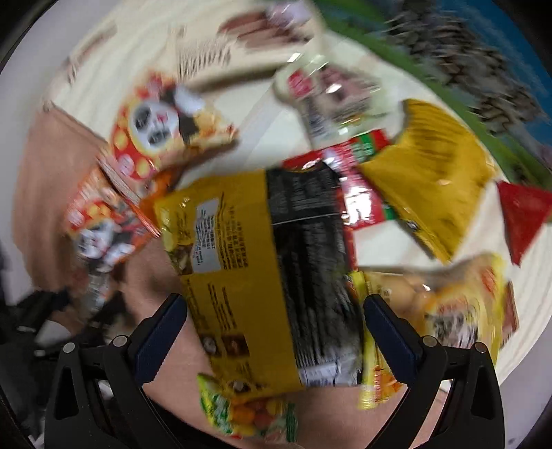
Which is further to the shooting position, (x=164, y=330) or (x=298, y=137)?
(x=298, y=137)

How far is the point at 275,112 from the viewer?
112mm

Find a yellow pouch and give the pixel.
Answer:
[438,173]

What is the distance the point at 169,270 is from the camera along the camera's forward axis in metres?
0.13

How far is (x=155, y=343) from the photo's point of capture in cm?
6.9

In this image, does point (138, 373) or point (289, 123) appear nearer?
point (138, 373)

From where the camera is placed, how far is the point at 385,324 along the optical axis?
0.08 metres

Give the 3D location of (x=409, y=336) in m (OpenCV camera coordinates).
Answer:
(0.054, 0.041, 0.065)

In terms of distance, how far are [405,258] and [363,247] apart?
3.0cm

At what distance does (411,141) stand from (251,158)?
93 millimetres

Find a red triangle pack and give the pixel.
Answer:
[521, 214]

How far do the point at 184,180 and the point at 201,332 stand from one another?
8.9cm

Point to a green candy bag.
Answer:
(248, 414)

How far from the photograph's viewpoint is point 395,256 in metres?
0.11

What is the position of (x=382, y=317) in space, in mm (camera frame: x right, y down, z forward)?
(48, 37, 81)

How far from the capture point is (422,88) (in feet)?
0.30

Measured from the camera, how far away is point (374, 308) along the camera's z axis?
0.09 metres

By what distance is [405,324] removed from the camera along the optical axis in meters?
0.07

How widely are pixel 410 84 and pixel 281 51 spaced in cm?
8.5

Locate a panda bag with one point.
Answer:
[162,121]

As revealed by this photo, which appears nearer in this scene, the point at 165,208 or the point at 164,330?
the point at 164,330
